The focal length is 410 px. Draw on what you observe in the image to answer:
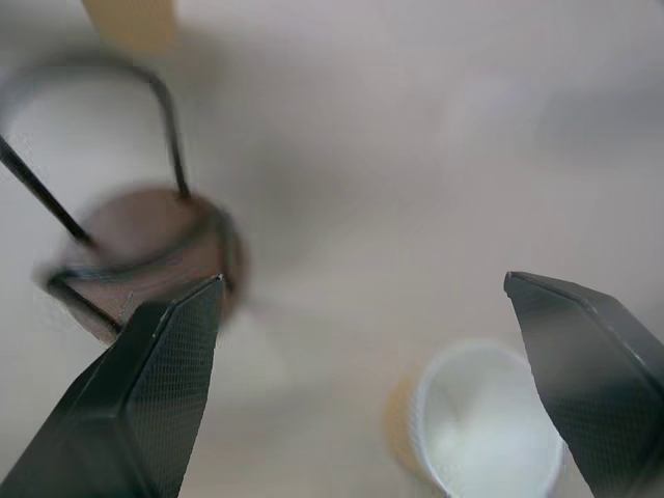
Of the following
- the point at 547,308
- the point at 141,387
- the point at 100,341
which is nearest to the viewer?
the point at 141,387

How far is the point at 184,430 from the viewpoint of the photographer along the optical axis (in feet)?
0.250

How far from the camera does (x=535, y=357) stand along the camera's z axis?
0.089 m

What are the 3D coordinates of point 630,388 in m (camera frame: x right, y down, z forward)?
(0.047, 0.021, 0.062)

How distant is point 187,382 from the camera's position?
7.9 cm

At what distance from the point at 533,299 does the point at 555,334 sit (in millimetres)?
11

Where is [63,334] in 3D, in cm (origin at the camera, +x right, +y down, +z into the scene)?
(-14.9, 4.8, 23.1)

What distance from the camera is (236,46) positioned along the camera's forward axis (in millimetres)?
335

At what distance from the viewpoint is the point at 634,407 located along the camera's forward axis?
0.062 m

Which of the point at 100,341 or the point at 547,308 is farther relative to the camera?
the point at 100,341

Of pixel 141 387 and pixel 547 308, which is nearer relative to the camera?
pixel 141 387

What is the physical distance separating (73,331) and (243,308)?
97 millimetres

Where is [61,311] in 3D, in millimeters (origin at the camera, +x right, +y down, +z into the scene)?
(-152, 35, 234)

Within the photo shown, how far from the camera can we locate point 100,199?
258mm

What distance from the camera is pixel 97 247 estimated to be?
0.803 feet

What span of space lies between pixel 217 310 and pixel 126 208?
0.190 m

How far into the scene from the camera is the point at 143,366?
0.207 ft

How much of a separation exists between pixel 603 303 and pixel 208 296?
79mm

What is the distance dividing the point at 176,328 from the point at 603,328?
0.074 m

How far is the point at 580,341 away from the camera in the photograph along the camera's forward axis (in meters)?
0.074

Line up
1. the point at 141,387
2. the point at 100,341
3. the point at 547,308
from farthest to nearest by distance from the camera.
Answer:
1. the point at 100,341
2. the point at 547,308
3. the point at 141,387
